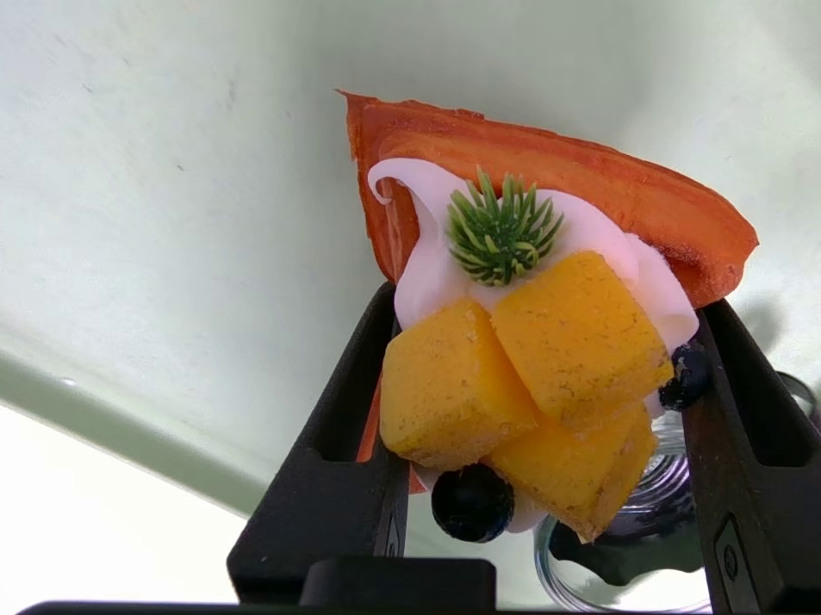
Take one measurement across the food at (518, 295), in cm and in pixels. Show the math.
Real size ≈ 7.4 cm
Edges: (456, 536), (560, 136)
Size in pixels = √((560 - 456)² + (536 - 136)²) = 413 px
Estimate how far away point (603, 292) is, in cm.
8.2
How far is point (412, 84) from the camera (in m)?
0.16
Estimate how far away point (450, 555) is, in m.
0.23
